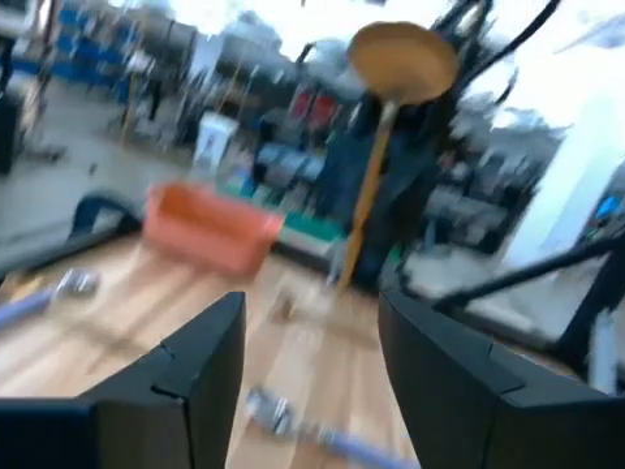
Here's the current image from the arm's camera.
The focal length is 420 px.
Question: Is point 50,310 set back farther from the camera than point 285,25? Return a boolean.
Answer: false

Question: camera to point 444,416 distance pls
Answer: 7.5 cm

Question: Estimate how far from the lens point 57,188 is.
Answer: 319.8 cm

Question: How far into the scene is point 69,21, counting from the camera?
Answer: 478.3 cm

Question: does point 95,304 exceed 25 cm in distance from the camera
Return a boolean.
Answer: true

Question: Depth estimate for point 371,426, please.
Answer: 40.5 cm

